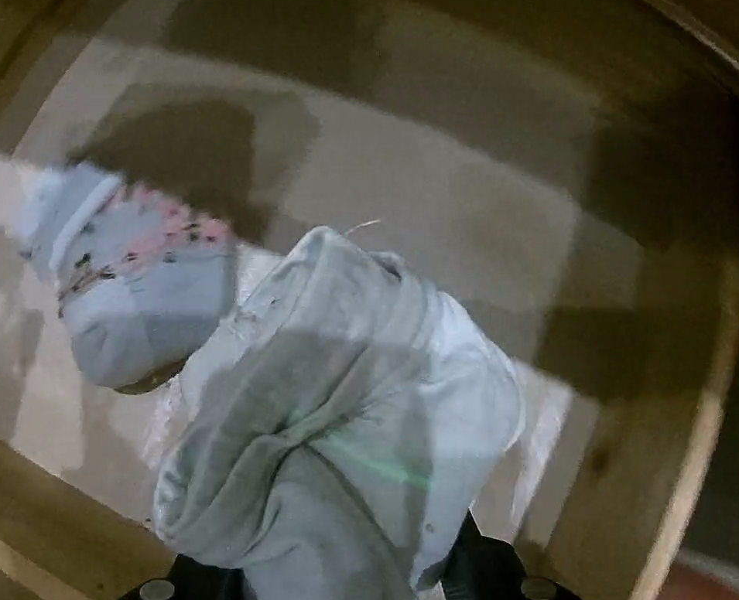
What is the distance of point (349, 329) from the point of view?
0.095m

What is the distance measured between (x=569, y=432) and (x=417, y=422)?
0.151 metres

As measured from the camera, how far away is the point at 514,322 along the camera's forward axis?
0.220m

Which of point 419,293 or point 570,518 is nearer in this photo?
point 419,293

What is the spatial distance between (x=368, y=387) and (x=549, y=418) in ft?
0.494

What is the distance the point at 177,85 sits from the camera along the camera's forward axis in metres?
0.233

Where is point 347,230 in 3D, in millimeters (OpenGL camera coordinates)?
(-10, 33, -223)

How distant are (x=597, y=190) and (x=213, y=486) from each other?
0.240 m

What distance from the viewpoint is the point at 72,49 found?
227mm

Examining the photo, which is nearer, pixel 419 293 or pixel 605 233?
pixel 419 293

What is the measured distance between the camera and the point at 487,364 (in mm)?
101

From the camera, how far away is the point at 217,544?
7.8cm

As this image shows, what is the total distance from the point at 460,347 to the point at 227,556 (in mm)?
64

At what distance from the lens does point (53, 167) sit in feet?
0.716

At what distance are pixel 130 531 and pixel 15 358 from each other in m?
0.110

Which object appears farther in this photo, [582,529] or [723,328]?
[582,529]

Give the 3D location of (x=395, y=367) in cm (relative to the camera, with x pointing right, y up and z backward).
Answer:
(0.5, -1.4, -9.6)

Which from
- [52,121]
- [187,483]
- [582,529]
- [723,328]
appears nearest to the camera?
[187,483]

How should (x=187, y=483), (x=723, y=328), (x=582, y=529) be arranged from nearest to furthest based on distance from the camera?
(x=187, y=483) → (x=723, y=328) → (x=582, y=529)

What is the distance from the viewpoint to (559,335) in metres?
0.220

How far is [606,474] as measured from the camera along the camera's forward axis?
0.616 feet

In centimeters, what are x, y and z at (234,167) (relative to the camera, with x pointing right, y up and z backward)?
(-6.6, 6.8, -22.7)
